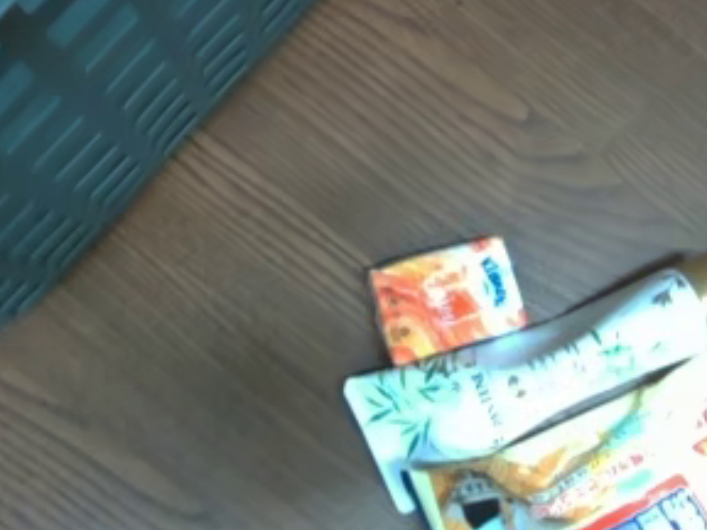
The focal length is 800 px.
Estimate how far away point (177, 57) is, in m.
0.319
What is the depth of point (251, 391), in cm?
43.5
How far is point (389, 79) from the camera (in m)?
0.446
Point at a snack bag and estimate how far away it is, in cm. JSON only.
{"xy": [639, 504], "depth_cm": 41.8}
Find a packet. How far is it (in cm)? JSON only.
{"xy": [448, 293], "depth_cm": 41.7}
